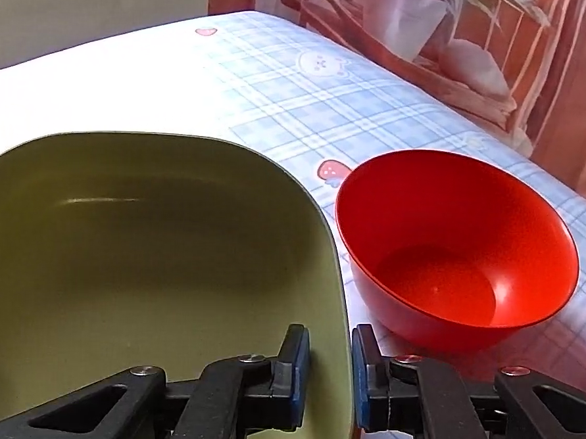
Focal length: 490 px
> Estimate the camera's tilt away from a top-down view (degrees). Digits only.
48
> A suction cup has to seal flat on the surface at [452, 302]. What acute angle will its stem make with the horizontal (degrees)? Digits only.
87
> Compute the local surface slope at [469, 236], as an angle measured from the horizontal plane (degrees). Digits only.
64
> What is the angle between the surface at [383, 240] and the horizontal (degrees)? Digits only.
61
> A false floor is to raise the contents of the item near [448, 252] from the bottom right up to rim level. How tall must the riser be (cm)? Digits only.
4.8
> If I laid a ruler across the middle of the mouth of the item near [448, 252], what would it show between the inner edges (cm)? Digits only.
11.2
